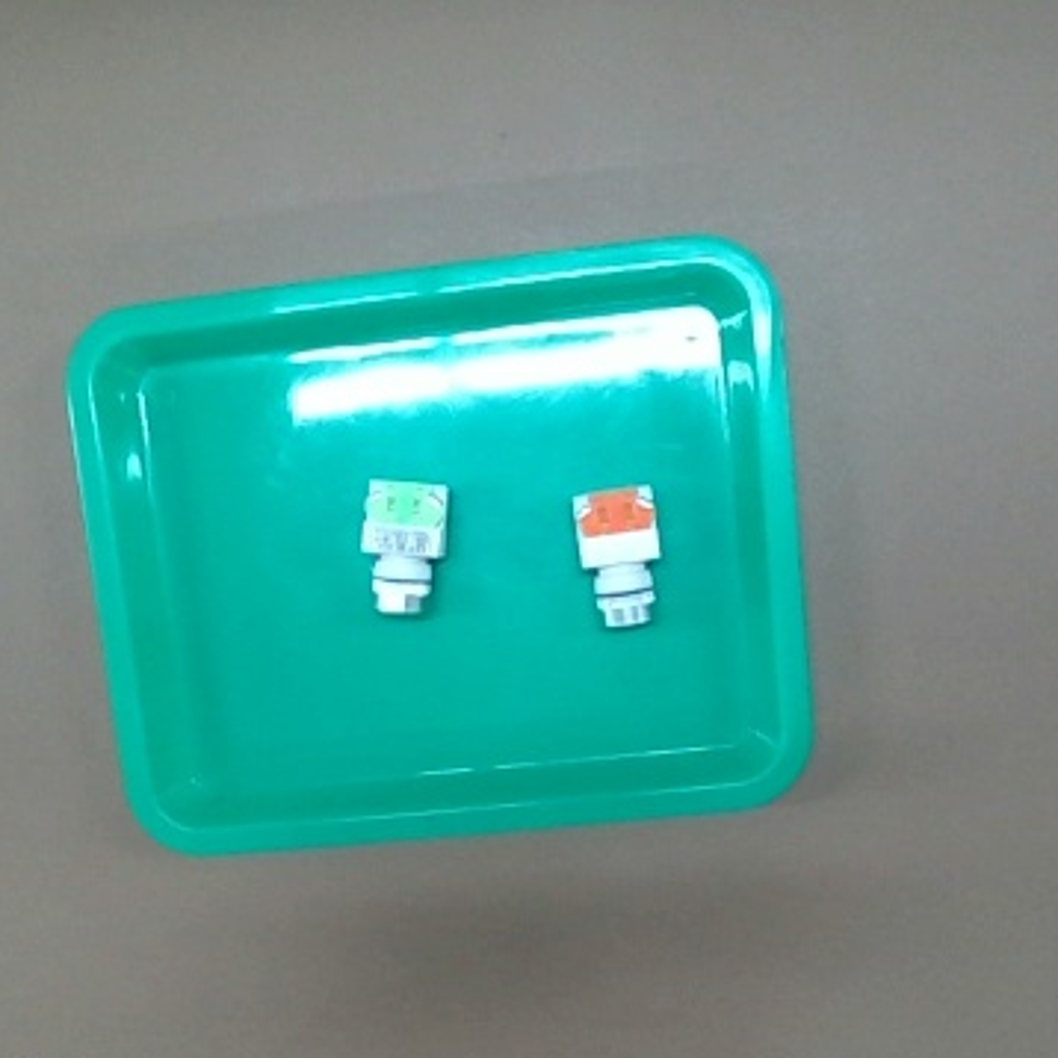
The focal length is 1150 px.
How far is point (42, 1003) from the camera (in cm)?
60.4
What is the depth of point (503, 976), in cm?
58.6
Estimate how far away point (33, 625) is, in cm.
57.8
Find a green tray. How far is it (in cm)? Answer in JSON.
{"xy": [288, 716], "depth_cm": 57.5}
